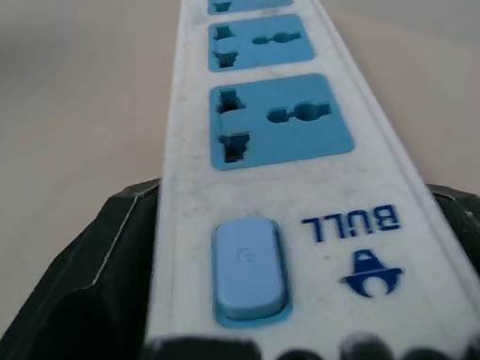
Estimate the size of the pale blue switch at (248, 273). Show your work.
True size ≈ 1.7 cm
Edges: (246, 218), (251, 319)
Apparent size = √((251 − 246)² + (319 − 218)²) = 101 px
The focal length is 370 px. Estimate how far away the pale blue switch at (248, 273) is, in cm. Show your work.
Depth = focal length × true size / apparent size = 370 × 1.7 / 101 = 6.2 cm
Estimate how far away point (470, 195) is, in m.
0.079
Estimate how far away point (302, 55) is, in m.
0.110
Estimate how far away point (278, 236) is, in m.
0.069
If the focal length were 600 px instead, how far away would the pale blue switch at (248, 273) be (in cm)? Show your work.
Depth = focal length × true size / apparent size = 600 × 1.7 / 101 = 10.1 cm
